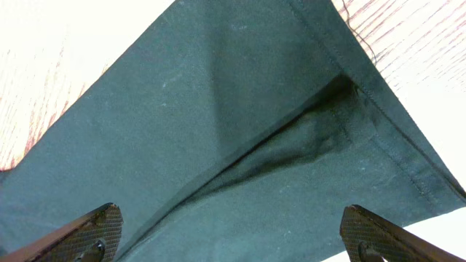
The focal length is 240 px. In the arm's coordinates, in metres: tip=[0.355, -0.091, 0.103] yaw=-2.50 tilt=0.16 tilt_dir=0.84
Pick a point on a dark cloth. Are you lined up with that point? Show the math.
Dark cloth: at (242, 130)
Where the gripper would land: (252, 114)
Gap right in the picture ≈ -0.008 m
Gap up in the picture ≈ -0.015 m
Picture right, in the arm's axes = (cos(yaw), sin(yaw)) = (cos(-2.50), sin(-2.50)) = (-0.801, -0.598)
Picture up, in the arm's axes = (-sin(yaw), cos(yaw)) = (0.598, -0.801)
Move = gap right × picture right + gap up × picture up = -0.008 × (-0.801, -0.598) + (-0.015) × (0.598, -0.801) = (-0.003, 0.017) m
New position = tip + move = (0.355, -0.091) + (-0.003, 0.017) = (0.352, -0.074) m
Distance to move = √((-0.003)² + 0.017²) = 0.017 m
Lined up (within 0.02 m)? 0.017 < 0.02, so yes
